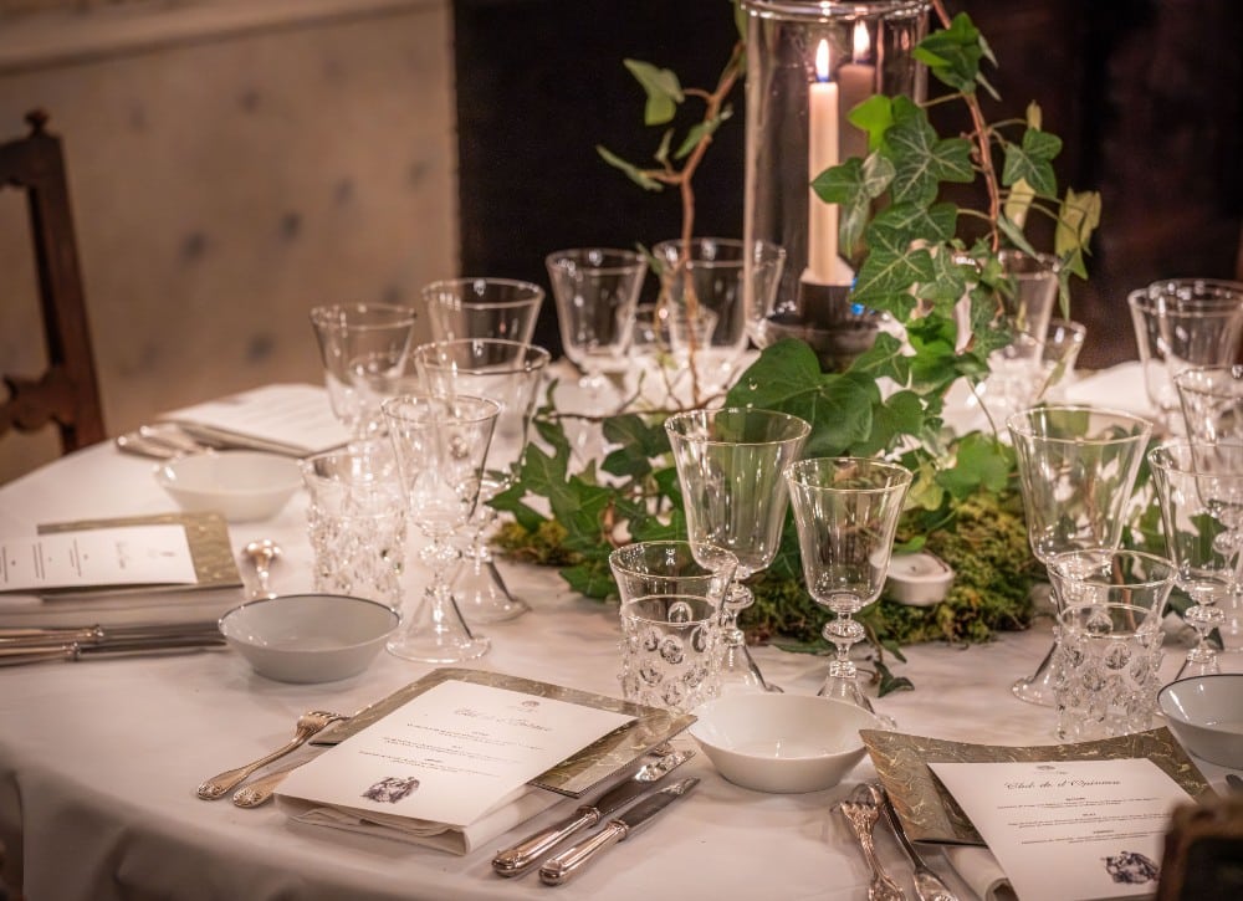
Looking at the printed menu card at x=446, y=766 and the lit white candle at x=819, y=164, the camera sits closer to the printed menu card.
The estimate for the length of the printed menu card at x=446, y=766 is 0.7 ft.
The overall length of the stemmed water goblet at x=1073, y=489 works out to 0.6 ft.
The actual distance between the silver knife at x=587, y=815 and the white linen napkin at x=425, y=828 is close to 0.3 ft.
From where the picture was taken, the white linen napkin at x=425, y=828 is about 4.2 ft away.
